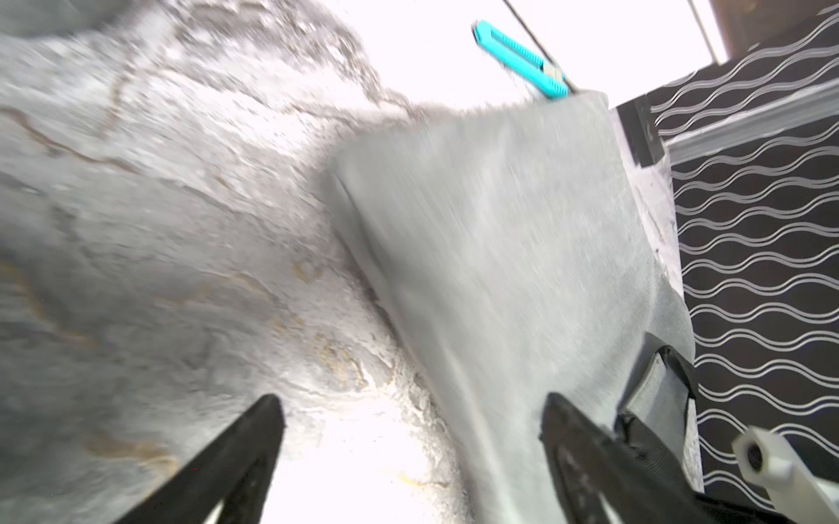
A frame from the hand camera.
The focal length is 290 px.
Does the grey fabric at 520,197 lie closer than 300 mm to the tips of the claw? Yes.
